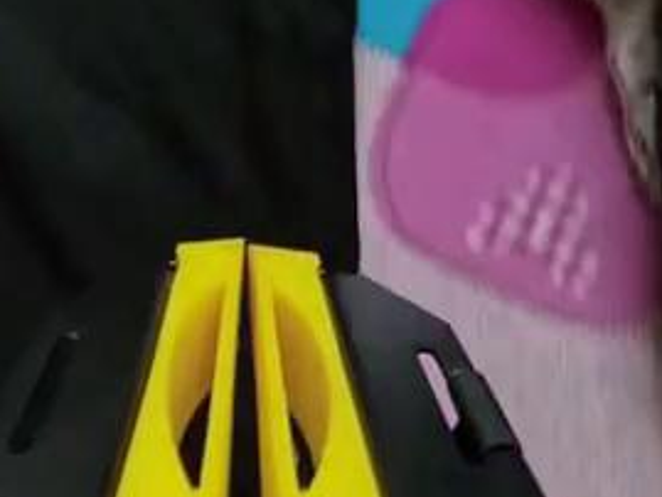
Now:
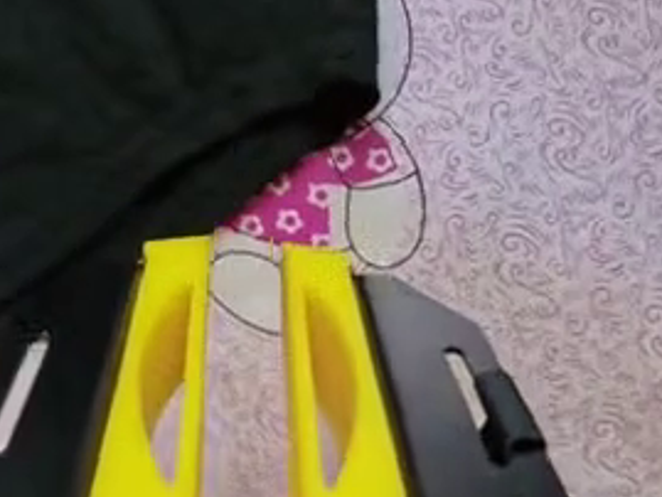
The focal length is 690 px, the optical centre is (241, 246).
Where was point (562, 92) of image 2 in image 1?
out of view
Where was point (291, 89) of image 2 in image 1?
out of view
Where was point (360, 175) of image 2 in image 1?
out of view
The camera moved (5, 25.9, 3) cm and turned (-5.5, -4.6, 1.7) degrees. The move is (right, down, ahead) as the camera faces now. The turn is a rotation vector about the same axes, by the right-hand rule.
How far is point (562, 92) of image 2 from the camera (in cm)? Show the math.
Same point in image 1: out of view, so can't triangulate
Depth ≈ 24.4 cm
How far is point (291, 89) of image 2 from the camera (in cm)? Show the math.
Same point in image 1: out of view, so can't triangulate
Depth ≈ 26.7 cm
